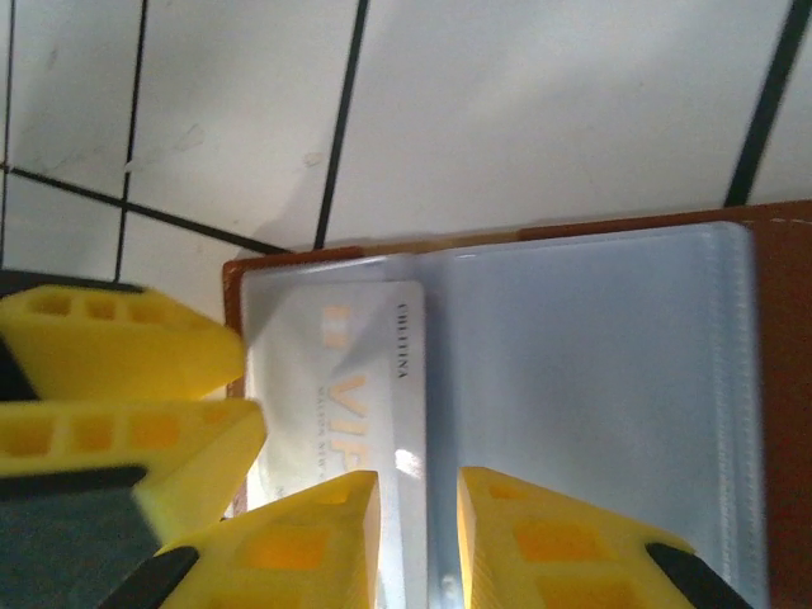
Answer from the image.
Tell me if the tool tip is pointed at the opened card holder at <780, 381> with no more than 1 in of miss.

no

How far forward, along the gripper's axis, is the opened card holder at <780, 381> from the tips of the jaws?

10 mm from the fingertips.

